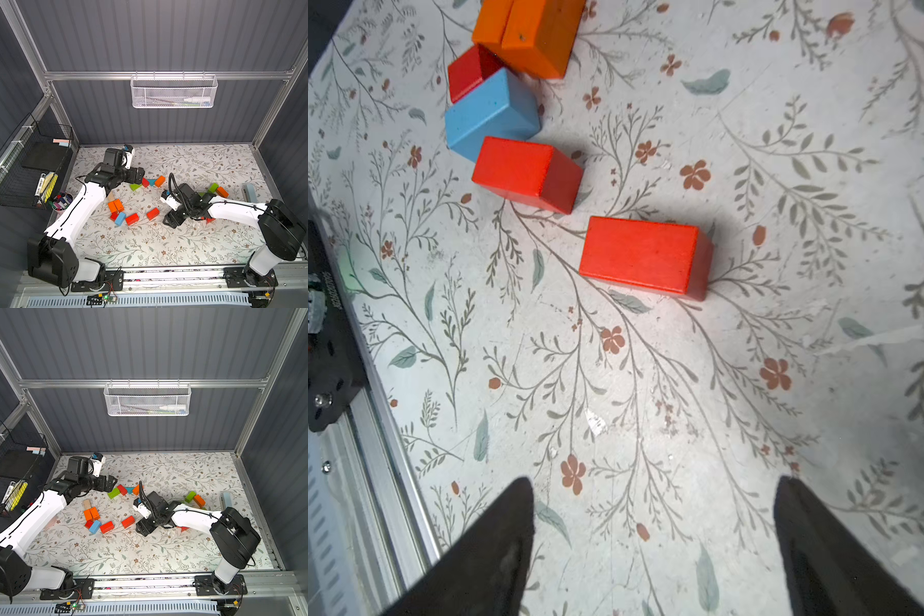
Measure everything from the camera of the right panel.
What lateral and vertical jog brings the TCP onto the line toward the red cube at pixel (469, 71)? Left 12.8 centimeters; up 11.3 centimeters.
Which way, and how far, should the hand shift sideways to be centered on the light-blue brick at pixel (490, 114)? Left 10.7 centimeters.
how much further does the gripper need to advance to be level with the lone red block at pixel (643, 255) 9.0 centimeters.
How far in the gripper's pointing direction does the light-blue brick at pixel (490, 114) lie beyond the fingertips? 18.0 centimeters.
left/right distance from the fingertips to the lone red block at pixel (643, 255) Left 0.8 centimeters.
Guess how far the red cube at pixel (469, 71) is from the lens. 23.0 centimeters.
